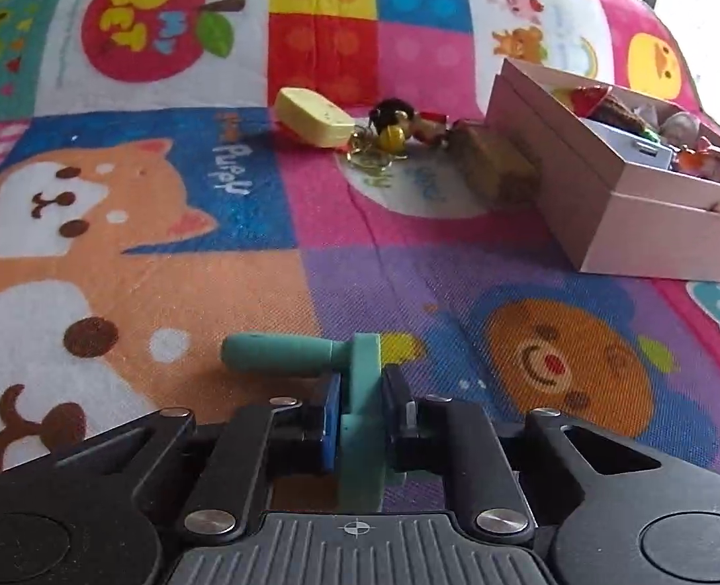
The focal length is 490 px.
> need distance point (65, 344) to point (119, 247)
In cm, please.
6.4 centimetres
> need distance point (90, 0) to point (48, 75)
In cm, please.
8.2 centimetres
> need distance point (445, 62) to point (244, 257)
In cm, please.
30.8 centimetres
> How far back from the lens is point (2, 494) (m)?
0.056 metres
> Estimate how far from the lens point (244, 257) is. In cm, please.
22.4 centimetres
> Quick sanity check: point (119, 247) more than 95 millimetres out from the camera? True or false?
true
